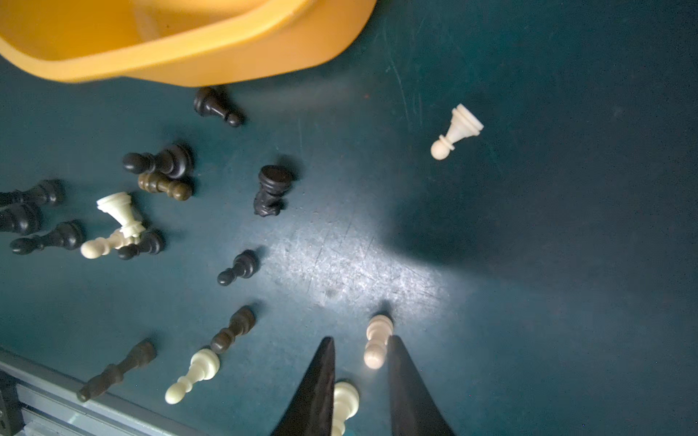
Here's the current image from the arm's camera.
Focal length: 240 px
Prompt: Getting the black pawn @ (245, 264) to the white pawn @ (466, 126) means moving it which way on screen, right or left?
[a] right
[b] left
Response: a

Prompt: Would a 2 cm advance of the gripper leave its fingertips short of the spot where they're even with the white pawn @ (466, 126)?
[a] No
[b] Yes
Response: b

Prompt: in the photo, does the black pawn @ (245, 264) have to go down or up to get to the white pawn @ (466, 126)?
[a] up
[b] down
Response: a

Prompt: After a forward step of 5 cm, would the gripper's fingertips sit short of the black pawn @ (245, 264)?
[a] Yes
[b] No
Response: a

